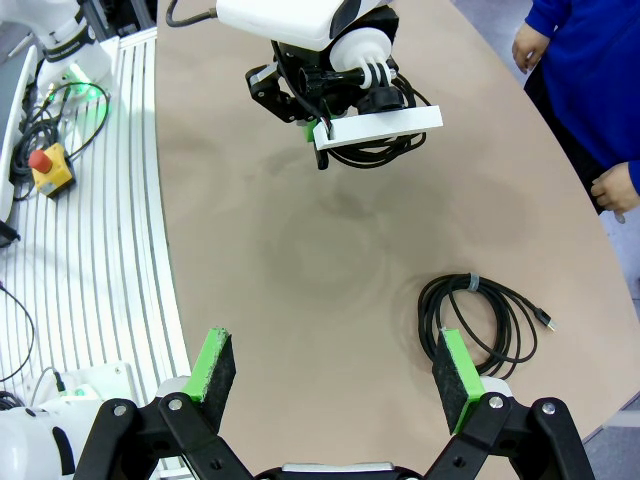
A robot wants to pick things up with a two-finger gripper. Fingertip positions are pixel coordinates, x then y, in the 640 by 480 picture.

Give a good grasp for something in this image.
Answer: [[442, 350], [469, 305]]

